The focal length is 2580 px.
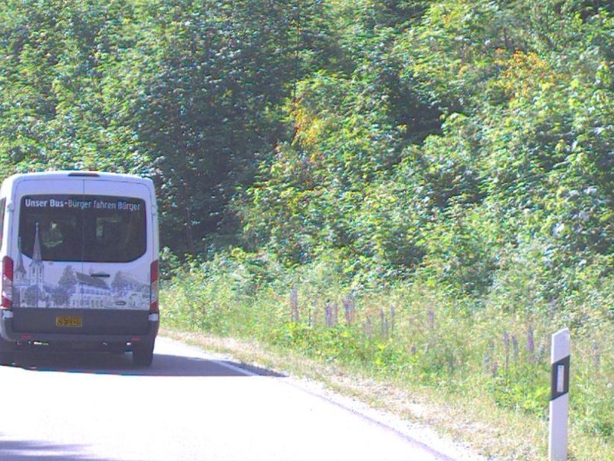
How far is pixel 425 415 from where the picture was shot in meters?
23.7

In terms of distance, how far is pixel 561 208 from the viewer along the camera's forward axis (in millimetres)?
39604

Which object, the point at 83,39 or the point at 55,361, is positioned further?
the point at 83,39

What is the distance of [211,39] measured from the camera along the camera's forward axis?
59.9 meters

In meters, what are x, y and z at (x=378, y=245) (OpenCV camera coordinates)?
(1.33, 0.28, 48.10)

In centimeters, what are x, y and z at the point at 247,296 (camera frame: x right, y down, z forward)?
(-112, 121, 4810)

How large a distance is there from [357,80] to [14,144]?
25498 mm

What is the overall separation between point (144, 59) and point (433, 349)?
26.9 meters

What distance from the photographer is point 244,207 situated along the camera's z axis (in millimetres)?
61651

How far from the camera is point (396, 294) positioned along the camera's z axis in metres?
43.2

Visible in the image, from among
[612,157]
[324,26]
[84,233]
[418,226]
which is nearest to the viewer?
[84,233]

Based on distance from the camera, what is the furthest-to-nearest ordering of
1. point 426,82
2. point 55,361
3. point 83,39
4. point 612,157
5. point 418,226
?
point 83,39, point 426,82, point 418,226, point 612,157, point 55,361

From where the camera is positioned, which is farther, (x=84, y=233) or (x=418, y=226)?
(x=418, y=226)

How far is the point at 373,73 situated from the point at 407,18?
2270 millimetres

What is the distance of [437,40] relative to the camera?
55.5 meters

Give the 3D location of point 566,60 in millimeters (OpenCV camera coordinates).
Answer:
(4253, -2756, 42261)

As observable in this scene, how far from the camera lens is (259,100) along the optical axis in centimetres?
6213

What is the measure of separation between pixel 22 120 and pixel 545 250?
3672cm

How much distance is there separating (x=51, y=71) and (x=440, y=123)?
18072 millimetres

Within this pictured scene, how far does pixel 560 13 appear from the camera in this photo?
142 feet

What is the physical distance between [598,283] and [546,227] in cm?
449

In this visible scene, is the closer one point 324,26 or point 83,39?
point 324,26

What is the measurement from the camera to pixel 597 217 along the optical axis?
35567 millimetres
